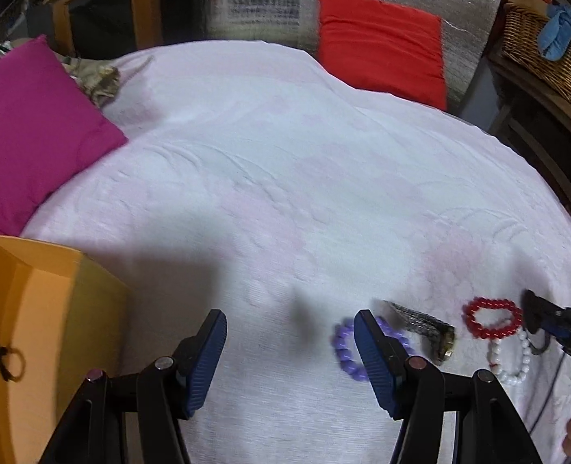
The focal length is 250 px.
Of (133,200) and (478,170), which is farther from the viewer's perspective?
(478,170)

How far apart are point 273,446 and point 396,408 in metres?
0.096

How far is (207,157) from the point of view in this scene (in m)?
0.256

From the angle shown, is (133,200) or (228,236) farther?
(133,200)

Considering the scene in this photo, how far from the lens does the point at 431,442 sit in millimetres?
36

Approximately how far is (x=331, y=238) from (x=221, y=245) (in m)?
0.088

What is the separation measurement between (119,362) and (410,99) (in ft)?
2.508

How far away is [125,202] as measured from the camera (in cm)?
21.6

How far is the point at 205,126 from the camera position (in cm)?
32.6

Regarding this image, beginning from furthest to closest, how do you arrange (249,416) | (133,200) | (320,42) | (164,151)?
(320,42) > (164,151) > (133,200) > (249,416)

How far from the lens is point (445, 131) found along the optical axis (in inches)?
14.84

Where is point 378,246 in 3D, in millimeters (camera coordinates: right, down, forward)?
(77, 11, 196)

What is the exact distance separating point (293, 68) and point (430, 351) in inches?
17.52

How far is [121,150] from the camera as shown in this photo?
0.946 feet

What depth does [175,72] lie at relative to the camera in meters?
0.347

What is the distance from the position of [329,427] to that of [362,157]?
10.54 inches

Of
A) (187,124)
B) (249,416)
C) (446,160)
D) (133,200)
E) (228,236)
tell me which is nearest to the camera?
(249,416)

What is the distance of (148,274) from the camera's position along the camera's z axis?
16.9 centimetres

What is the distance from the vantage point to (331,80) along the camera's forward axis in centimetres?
39.4

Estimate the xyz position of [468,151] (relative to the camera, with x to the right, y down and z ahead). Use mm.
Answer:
(323, -151, 340)

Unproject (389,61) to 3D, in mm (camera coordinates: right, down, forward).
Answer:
(272, -463, 514)

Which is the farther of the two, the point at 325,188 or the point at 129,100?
the point at 129,100

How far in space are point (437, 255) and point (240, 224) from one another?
17.3cm
